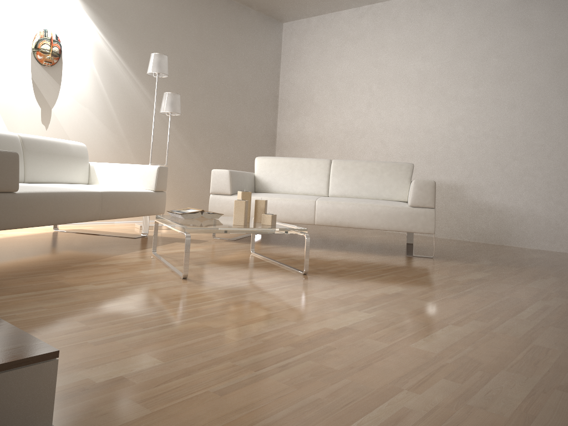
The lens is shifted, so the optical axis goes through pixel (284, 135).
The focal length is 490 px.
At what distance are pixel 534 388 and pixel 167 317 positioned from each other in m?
1.16

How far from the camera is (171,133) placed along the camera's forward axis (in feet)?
17.9

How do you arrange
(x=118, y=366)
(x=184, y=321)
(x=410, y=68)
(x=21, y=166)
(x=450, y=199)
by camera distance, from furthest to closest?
(x=410, y=68), (x=450, y=199), (x=21, y=166), (x=184, y=321), (x=118, y=366)

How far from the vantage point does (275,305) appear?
6.48ft

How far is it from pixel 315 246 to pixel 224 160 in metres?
2.46

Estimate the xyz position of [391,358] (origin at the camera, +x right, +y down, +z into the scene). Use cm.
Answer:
(32, 66, 144)

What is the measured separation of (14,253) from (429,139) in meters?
4.19

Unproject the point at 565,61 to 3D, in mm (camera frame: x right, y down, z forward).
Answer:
(2713, -713, 4681)

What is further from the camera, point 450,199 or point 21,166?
point 450,199

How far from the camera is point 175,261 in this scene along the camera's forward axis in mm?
2867

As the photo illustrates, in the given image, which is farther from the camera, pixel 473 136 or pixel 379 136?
pixel 379 136

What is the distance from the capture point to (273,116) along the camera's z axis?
269 inches

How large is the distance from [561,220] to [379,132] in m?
2.13

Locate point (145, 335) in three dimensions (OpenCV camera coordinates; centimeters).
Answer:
(-43, 62, 151)

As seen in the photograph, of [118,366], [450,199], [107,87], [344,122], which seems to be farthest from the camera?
[344,122]

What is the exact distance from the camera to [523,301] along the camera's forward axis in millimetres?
2310

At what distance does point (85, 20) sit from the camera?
4.69 m

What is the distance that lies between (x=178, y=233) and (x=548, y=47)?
397 centimetres

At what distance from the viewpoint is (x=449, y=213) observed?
522cm

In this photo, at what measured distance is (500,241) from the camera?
4872mm

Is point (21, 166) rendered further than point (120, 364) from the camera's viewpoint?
Yes

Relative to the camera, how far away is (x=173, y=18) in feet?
18.1

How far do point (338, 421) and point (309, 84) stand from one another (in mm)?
5748
